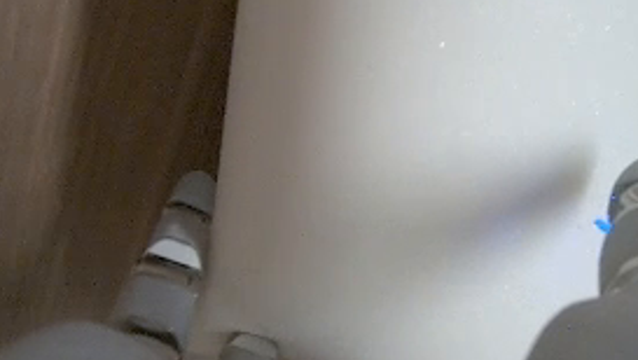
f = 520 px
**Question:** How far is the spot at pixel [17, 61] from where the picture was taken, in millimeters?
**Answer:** About 160 millimeters.

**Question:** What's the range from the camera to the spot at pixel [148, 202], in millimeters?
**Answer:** About 233 millimeters.

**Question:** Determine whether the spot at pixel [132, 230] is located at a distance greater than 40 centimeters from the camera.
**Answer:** No.

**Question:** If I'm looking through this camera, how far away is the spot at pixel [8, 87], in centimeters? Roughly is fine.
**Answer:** About 16 centimeters.

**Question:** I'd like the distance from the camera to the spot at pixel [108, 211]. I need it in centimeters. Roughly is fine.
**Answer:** About 21 centimeters.

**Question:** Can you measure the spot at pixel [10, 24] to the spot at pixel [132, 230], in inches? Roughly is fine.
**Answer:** About 4 inches.

